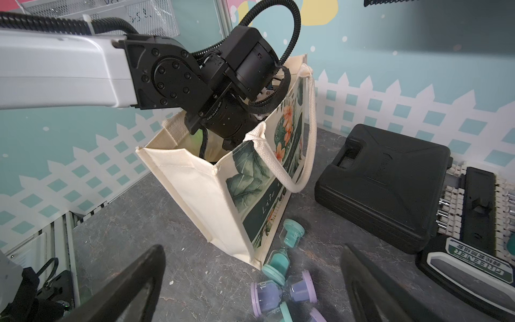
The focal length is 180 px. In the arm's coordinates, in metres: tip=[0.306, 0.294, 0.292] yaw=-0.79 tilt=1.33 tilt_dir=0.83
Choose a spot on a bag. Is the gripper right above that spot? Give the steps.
Bag: at (195, 192)
Spot straight below the gripper: below the image
Offset right in the image ≈ -0.102 m
Offset up in the image ≈ 0.123 m
Image right, in the arm's axes = (cos(yaw), sin(yaw)) = (cos(-0.79), sin(-0.79)) = (0.704, -0.710)
Image up, in the arm's axes = (-sin(yaw), cos(yaw)) = (0.710, 0.704)
Move = offset right · image right + offset up · image up = -0.102 · (0.704, -0.710) + 0.123 · (0.710, 0.704) = (0.016, 0.159) m
New position = tip + move = (0.306, 0.294) + (0.016, 0.159) = (0.322, 0.453) m
Length of the move = √(0.016² + 0.159²) = 0.160 m
Lined up (within 0.02 m)? 0.160 ≥ 0.02, so no
